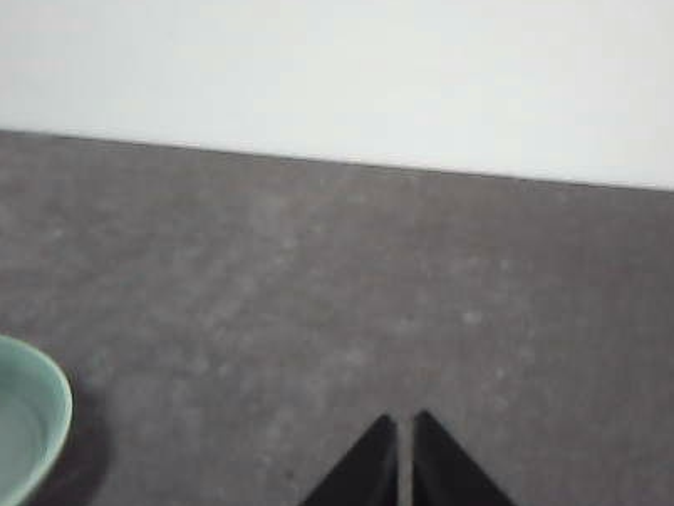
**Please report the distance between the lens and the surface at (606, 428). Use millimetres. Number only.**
386

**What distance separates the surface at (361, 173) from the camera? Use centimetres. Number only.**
74.7

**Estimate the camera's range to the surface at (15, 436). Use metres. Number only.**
0.381

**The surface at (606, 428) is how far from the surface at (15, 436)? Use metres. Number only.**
0.295

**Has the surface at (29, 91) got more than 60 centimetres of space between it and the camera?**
yes

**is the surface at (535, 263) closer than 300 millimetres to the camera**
no

